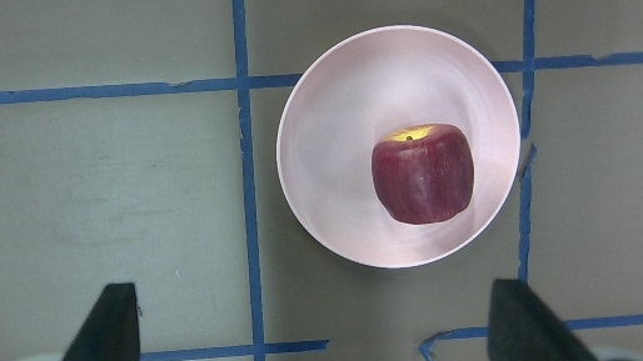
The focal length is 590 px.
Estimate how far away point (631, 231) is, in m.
0.517
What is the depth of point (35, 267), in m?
0.500
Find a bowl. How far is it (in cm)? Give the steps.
Pixel: (387, 80)
Endpoints: (277, 146), (519, 146)
Apparent size = 519 − 277 = 242 px
Physical size ≈ 19.5 cm
Distance from the camera = focal length × physical size / apparent size = 590 × 19.5 / 242 = 47.5 cm
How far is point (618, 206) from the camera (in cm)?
51.2
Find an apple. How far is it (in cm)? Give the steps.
Pixel: (423, 165)
Endpoints: (375, 184), (473, 164)
Apparent size = √((473 − 375)² + (184 − 164)²) = 100 px
Physical size ≈ 7.3 cm
Distance from the camera = focal length × physical size / apparent size = 590 × 7.3 / 100 = 43.1 cm
